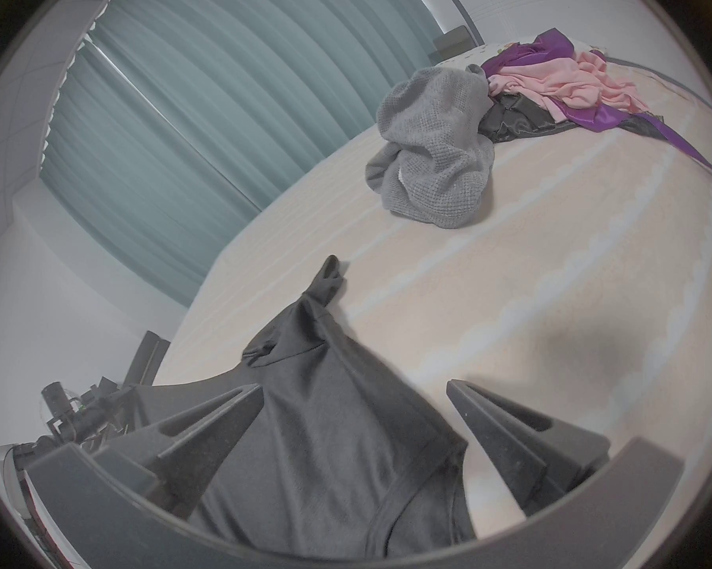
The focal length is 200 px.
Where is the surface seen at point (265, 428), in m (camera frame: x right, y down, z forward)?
(-0.081, 0.131, 0.152)

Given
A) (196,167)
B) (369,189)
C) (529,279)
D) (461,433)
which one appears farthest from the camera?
(196,167)

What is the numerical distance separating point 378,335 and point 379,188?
0.23m

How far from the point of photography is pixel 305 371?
16.0 cm

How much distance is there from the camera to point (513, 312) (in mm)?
108

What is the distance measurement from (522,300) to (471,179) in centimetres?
10.1

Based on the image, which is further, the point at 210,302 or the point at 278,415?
the point at 210,302

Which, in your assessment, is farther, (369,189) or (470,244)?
(369,189)

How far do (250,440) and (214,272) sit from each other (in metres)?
0.98

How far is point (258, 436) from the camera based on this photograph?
0.494 feet

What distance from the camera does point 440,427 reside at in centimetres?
9.0

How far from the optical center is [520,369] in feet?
0.29

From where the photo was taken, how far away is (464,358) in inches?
4.40

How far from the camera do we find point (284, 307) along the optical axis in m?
0.27

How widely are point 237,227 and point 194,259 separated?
0.64 m

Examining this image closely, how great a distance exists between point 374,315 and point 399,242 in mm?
85

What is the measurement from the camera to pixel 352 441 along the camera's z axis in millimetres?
111

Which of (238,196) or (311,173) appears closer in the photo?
(311,173)

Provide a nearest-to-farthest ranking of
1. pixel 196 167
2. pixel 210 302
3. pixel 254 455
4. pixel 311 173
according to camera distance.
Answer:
pixel 254 455 → pixel 210 302 → pixel 311 173 → pixel 196 167

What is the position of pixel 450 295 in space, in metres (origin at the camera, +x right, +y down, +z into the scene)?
(0.069, 0.008, 0.141)

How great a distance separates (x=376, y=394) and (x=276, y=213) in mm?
778

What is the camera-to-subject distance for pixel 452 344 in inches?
4.76

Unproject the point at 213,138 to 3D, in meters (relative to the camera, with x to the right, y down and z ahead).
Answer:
(-0.919, -0.952, 0.976)
